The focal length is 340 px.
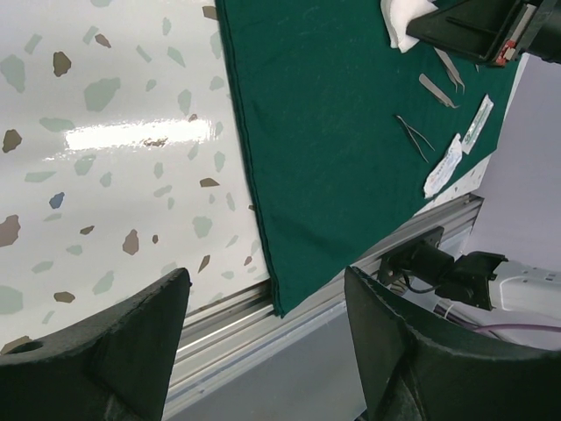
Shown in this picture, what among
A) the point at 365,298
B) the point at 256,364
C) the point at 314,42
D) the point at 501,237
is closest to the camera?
the point at 365,298

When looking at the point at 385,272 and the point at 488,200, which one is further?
the point at 488,200

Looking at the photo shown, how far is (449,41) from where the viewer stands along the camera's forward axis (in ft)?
1.078

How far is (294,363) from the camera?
49.1 cm

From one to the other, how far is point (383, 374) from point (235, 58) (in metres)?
0.220

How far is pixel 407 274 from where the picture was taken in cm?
59.5

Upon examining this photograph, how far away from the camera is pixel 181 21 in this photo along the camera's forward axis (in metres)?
0.211

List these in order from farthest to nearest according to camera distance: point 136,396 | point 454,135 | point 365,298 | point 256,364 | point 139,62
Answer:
point 454,135
point 256,364
point 139,62
point 365,298
point 136,396

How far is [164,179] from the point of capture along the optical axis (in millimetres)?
247

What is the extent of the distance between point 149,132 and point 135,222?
2.60 inches

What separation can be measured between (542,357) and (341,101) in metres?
0.319

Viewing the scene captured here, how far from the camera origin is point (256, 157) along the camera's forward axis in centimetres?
28.8

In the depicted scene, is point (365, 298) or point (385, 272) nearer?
point (365, 298)

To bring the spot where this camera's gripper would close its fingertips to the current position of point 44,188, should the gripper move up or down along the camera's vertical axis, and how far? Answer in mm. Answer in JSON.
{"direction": "up", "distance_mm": 39}

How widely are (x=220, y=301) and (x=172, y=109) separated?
194 millimetres

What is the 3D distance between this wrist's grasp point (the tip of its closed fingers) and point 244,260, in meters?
0.195

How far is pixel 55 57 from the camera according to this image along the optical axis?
17.8cm

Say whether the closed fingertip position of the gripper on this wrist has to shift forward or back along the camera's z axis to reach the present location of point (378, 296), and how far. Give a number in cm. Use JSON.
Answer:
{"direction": "back", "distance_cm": 4.3}

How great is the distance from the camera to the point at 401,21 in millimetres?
328

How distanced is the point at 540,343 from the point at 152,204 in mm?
854

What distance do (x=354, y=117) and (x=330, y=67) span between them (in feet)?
0.223

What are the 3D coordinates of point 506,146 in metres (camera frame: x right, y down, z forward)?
(0.466, -0.141, 0.717)

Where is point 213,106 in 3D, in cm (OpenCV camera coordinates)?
(-5.3, -7.8, 24.9)

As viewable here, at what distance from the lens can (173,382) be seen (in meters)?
0.338

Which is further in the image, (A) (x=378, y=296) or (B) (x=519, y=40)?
(B) (x=519, y=40)

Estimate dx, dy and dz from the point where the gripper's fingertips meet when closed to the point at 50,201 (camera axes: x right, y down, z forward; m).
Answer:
(-0.134, -0.032, 0.055)

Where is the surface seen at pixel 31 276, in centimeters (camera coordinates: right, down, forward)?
(-16.1, 4.0, 21.3)
